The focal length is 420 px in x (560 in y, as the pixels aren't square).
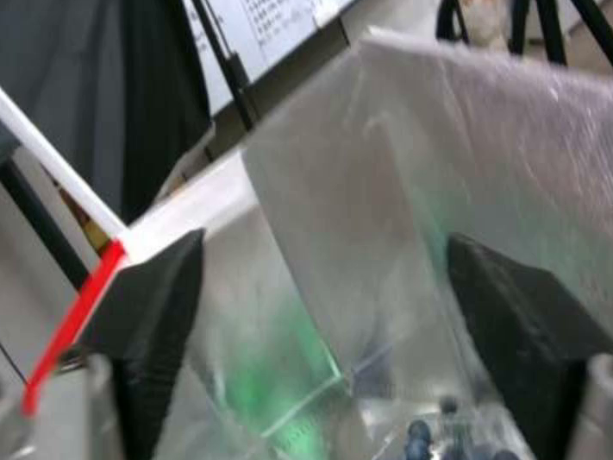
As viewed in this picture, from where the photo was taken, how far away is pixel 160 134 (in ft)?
2.805

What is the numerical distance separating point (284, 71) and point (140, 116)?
1.714m

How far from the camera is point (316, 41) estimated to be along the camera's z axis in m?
2.435

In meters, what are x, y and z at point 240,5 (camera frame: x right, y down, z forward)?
(-0.337, -0.859, 2.142)

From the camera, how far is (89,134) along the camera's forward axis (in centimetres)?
76.6

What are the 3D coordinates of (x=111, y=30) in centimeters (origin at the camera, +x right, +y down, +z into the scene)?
(-36.7, -28.1, 77.6)

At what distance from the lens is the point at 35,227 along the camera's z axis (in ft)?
3.510

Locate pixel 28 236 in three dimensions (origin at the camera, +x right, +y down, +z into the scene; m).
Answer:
(-0.709, 0.013, 1.034)

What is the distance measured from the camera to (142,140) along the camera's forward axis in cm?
82.7

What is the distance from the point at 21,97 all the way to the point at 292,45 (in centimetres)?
170.0

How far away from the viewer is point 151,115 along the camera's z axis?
83.5cm

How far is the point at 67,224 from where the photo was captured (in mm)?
1303

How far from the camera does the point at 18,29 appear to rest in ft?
2.334

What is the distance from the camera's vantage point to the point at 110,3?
0.775 metres

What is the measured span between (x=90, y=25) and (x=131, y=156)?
0.627 ft
